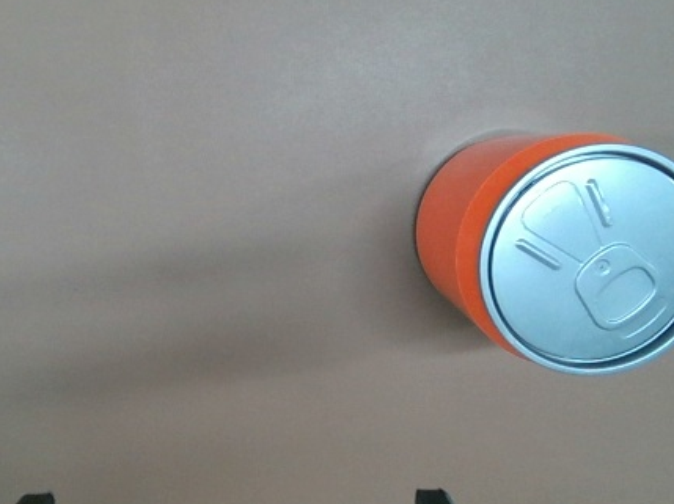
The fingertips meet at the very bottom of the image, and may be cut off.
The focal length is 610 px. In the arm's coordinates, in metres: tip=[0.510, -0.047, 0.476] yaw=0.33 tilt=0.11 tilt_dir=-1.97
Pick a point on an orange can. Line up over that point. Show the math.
Orange can: at (575, 244)
Where the gripper would land: (295, 246)
Error right in the picture: about 0.200 m
Error up in the picture: about 0.031 m
Picture right, in the arm's axes = (cos(yaw), sin(yaw)) = (cos(0.33), sin(0.33)) = (0.946, 0.324)
Picture up, in the arm's axes = (-sin(yaw), cos(yaw)) = (-0.324, 0.946)
Move = error right * picture right + error up * picture up = 0.200 * (0.946, 0.324) + 0.031 * (-0.324, 0.946) = (0.179, 0.094) m
Target = tip + move = (0.510, -0.047) + (0.179, 0.094) = (0.689, 0.047) m
Length of the move = sqrt(0.179^2 + 0.094^2) = 0.202 m
Lined up already (within 0.02 m)? 0.202 >= 0.02, so no
